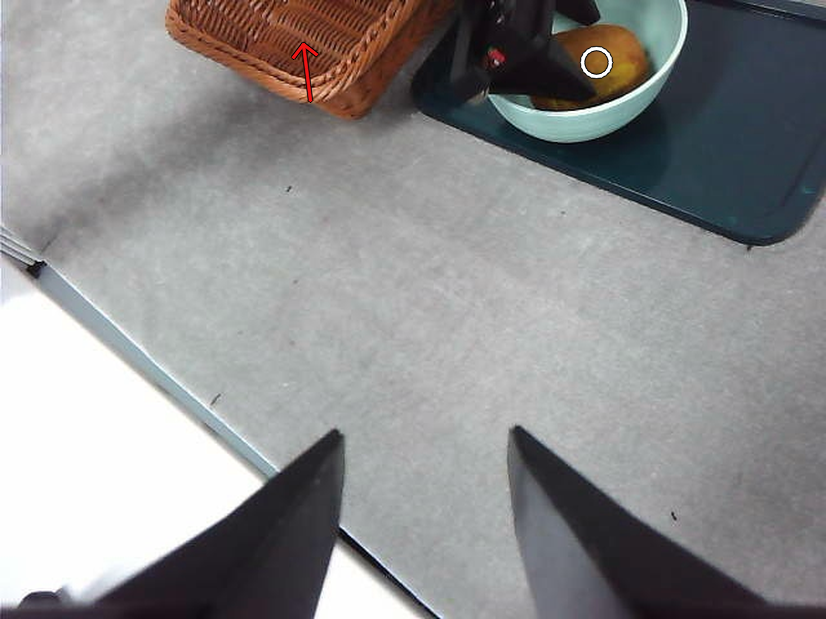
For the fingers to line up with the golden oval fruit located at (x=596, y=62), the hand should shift 99 mm right.
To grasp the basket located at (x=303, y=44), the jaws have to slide left.
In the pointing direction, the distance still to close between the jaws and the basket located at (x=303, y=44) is 412 mm.
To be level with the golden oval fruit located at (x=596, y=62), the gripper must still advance 260 mm.
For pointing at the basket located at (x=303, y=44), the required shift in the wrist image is up.
